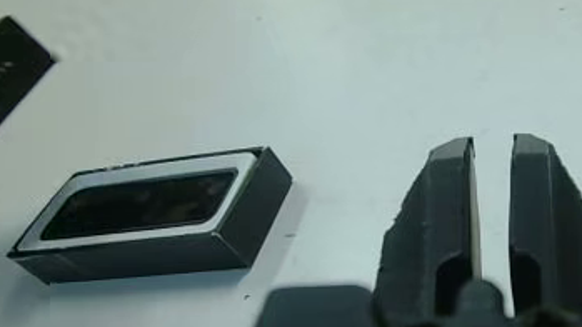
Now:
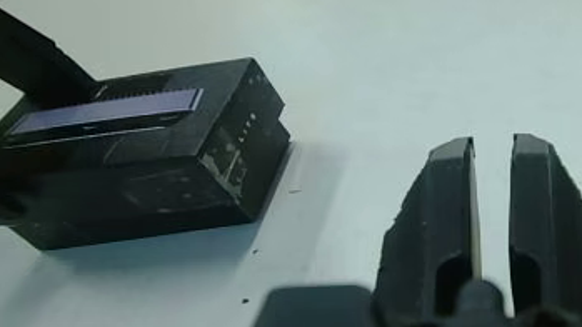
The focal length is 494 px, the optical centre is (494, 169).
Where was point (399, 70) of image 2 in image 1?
[401, 112]
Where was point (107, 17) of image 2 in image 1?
[131, 46]
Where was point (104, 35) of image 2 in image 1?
[126, 64]
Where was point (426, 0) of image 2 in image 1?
[432, 41]
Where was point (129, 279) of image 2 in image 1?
[124, 317]
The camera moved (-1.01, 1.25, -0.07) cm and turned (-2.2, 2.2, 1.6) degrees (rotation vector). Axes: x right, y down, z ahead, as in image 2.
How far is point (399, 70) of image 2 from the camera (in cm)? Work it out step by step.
Same point in image 1: (401, 112)
Lens distortion: small
With the camera's turn undone = (401, 112) rotated by (2.2, -2.2, -1.6) degrees = (379, 95)
Shift in y = 95 - 70 = 25 px
Pixels from centre = 95 - 169 = -74 px
Depth = (focal length × move down - pixels from centre × move ahead) / shift = (494 × 1.25 - (-74) × (-0.07)) / 25 = (617.5 - 5.18) / 25 = 612.32 / 25 = 24.5 cm
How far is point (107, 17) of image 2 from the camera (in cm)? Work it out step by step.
Same point in image 1: (131, 46)
Lens distortion: small
With the camera's turn undone = (131, 46) rotated by (2.2, -2.2, -1.6) degrees = (93, 33)
Shift in y = 33 - 17 = 16 px
Pixels from centre = 33 - 169 = -136 px
Depth = (focal length × move down - pixels from centre × move ahead) / shift = (494 × 1.25 - (-136) × (-0.07)) / 16 = (617.5 - 9.52) / 16 = 607.98 / 16 = 38.0 cm
